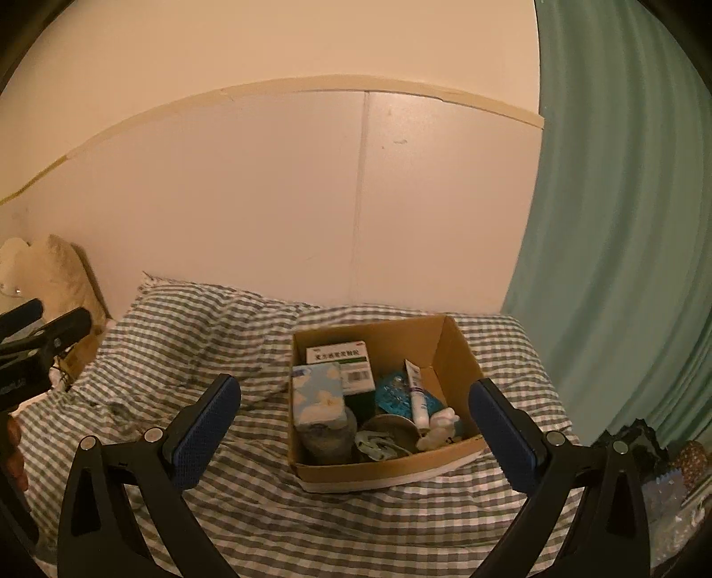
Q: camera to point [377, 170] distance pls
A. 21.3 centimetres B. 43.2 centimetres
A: B
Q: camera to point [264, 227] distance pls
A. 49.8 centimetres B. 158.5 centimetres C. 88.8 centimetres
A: A
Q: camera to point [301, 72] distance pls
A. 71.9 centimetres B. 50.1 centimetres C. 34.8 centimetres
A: C
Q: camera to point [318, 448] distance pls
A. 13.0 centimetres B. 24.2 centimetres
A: B
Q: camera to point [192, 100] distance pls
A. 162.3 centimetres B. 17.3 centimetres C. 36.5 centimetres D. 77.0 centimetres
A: C
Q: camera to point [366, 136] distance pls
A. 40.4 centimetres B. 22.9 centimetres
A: A
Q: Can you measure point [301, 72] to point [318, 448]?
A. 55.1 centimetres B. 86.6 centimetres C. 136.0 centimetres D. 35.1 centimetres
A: A
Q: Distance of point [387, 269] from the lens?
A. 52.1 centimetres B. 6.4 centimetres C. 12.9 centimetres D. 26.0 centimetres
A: A
